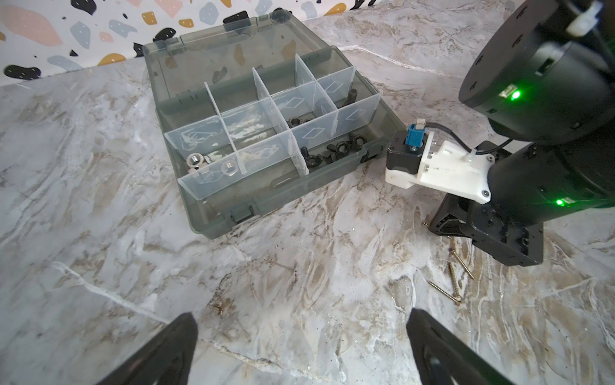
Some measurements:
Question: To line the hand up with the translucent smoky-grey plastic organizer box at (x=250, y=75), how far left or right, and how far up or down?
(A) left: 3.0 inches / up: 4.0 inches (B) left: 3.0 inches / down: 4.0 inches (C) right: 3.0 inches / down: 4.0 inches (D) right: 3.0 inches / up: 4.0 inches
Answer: (A)

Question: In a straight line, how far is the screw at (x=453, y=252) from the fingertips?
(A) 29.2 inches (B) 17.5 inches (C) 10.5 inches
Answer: (C)

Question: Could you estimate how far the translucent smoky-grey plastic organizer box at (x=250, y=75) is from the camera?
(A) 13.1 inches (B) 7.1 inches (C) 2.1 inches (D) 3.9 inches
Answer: (A)

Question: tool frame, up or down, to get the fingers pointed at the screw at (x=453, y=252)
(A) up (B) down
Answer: (B)

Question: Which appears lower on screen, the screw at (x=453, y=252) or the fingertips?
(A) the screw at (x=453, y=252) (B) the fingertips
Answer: (B)

